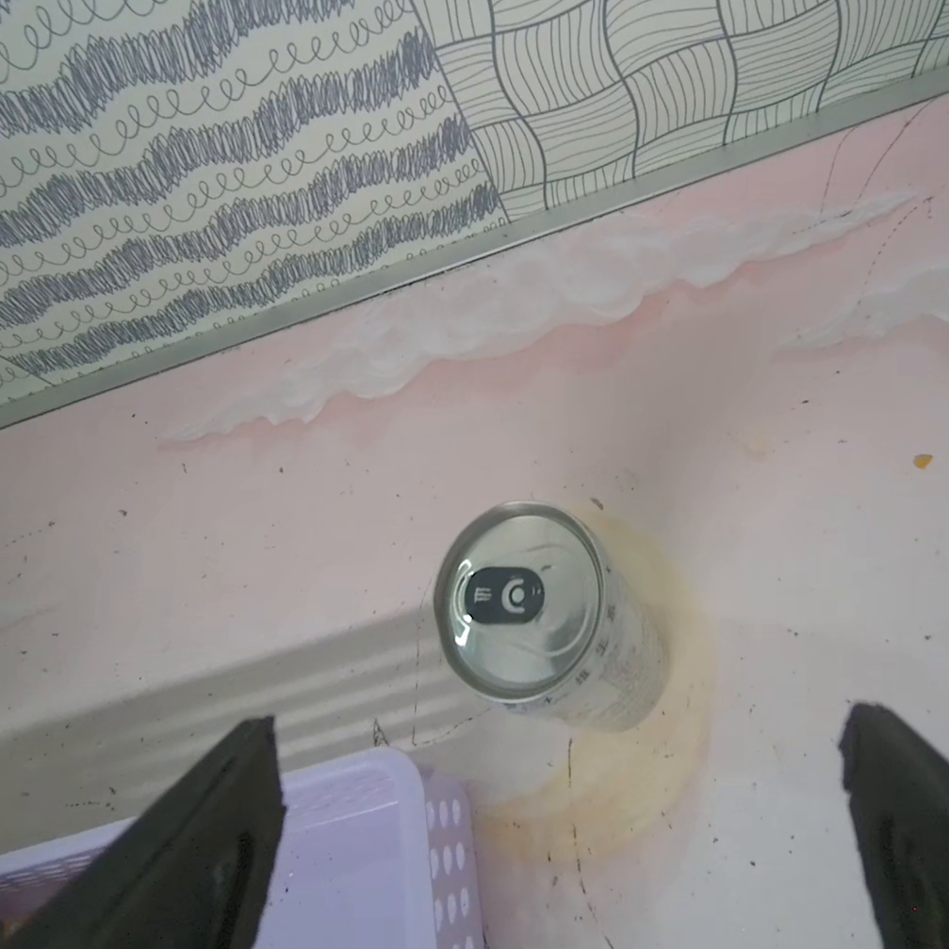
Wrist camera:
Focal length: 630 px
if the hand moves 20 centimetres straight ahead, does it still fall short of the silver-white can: No
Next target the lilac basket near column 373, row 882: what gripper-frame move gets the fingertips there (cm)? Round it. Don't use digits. Left nine centimetres; down twenty-three centimetres; forward ten centimetres
